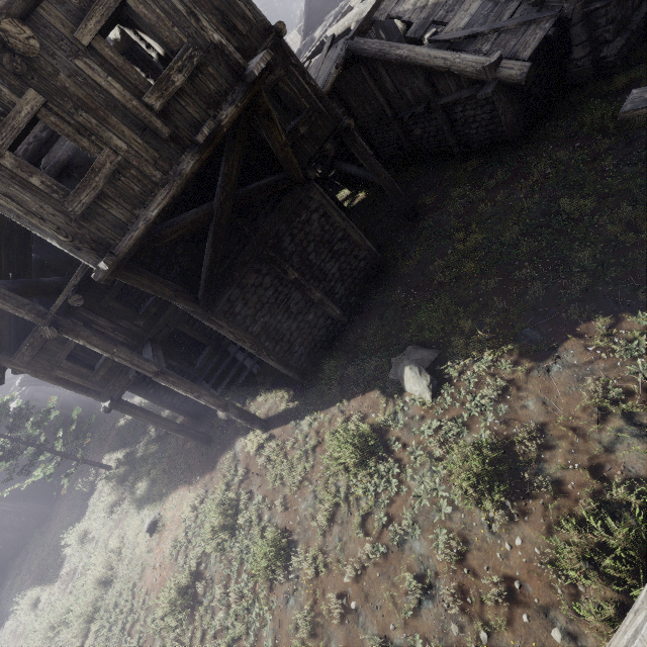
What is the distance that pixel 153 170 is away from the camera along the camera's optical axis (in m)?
6.02

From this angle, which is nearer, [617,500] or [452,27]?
[617,500]

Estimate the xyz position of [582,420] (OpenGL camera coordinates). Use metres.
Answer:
(4.53, -1.69, -5.66)

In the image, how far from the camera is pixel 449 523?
612 centimetres

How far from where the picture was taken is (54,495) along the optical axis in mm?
23000

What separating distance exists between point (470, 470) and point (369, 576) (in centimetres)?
303

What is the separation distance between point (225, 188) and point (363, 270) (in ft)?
18.9

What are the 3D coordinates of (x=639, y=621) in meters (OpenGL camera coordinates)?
(2.74, -2.58, -2.81)

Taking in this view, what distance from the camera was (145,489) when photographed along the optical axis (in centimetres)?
1527

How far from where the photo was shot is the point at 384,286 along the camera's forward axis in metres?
11.1

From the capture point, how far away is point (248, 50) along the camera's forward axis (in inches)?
321

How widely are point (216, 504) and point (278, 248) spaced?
352 inches

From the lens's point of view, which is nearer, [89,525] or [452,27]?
[452,27]

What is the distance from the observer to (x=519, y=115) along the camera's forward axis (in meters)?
10.4

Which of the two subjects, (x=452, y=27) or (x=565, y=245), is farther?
(x=452, y=27)

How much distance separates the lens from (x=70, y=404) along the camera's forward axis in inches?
1115

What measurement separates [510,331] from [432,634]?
235 inches

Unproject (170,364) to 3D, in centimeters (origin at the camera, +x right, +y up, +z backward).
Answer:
(-674, -180, -1423)

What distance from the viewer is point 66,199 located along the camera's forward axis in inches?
219

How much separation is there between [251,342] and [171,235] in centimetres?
422

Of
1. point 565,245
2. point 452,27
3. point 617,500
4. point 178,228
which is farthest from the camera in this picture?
point 452,27

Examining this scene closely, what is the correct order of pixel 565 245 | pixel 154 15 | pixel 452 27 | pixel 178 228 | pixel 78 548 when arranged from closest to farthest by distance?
pixel 154 15 → pixel 178 228 → pixel 565 245 → pixel 452 27 → pixel 78 548

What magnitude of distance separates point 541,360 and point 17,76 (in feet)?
33.9
